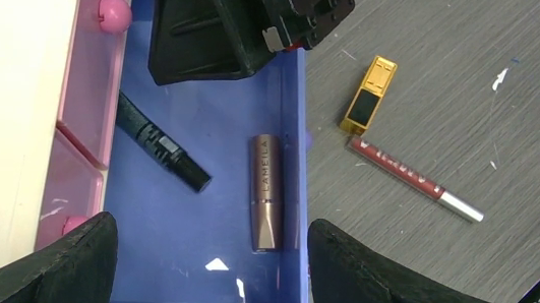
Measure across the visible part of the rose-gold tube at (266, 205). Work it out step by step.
True size: about 8.0 cm
Edges: (266, 134), (266, 250)
Size in the image = 250 - 134 = 116 px
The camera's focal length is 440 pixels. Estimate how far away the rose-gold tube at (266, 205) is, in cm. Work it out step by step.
Depth = focal length * true size / size in the image = 440 * 8.0 / 116 = 30.3 cm
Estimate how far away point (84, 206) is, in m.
0.216
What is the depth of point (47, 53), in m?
0.175
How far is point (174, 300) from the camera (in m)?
0.298
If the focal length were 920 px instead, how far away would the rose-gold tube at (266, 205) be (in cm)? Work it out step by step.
Depth = focal length * true size / size in the image = 920 * 8.0 / 116 = 63.4 cm
